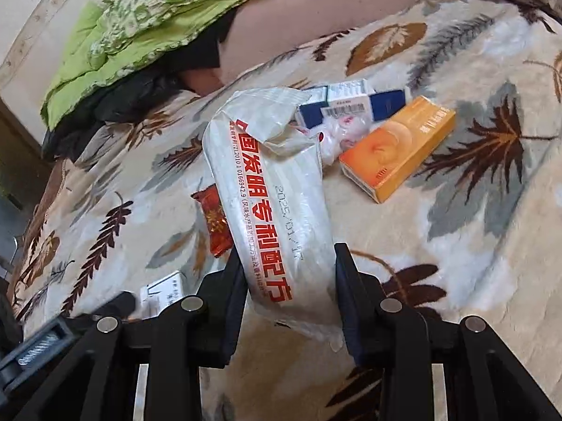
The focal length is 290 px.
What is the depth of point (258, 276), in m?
0.102
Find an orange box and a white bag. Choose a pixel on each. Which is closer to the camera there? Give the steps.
Orange box: pixel (395, 148), depth: about 21.4 cm
White bag: pixel (265, 165), depth: about 11.7 cm
Compare the depths: 11.7 < 21.4
Closer: white bag
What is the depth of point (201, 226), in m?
0.279
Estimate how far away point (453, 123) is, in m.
0.213
